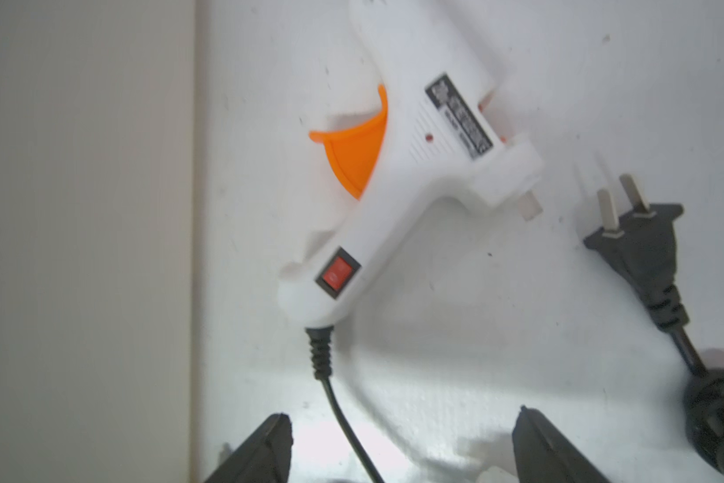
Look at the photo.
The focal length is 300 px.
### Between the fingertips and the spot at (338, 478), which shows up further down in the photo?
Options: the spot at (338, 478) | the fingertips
the spot at (338, 478)

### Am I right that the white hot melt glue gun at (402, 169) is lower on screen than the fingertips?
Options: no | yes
no

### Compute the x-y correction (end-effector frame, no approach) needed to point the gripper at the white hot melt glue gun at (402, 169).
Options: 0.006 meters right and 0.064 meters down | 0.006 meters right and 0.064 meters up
0.006 meters right and 0.064 meters up

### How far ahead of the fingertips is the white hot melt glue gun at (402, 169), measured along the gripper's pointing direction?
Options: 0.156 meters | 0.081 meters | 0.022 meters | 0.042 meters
0.042 meters

